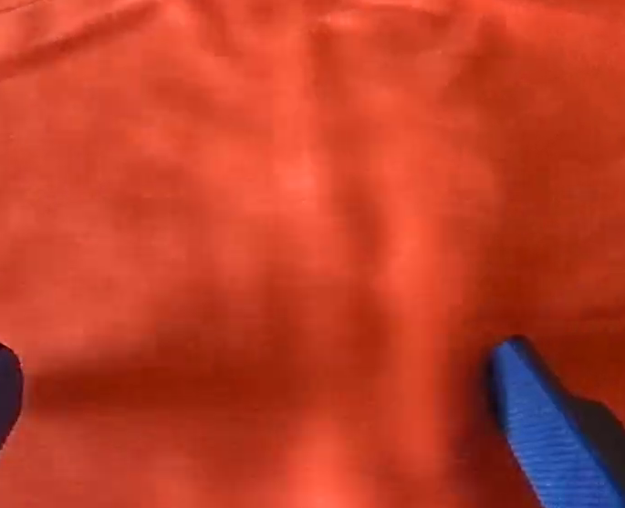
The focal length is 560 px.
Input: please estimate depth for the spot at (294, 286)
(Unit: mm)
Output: 115
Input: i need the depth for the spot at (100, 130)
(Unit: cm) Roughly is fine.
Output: 13
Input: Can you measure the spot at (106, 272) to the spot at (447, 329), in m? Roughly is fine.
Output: 0.07
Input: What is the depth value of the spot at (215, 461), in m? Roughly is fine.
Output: 0.10
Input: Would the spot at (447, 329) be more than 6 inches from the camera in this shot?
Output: No
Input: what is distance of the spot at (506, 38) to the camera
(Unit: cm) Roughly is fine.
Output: 14
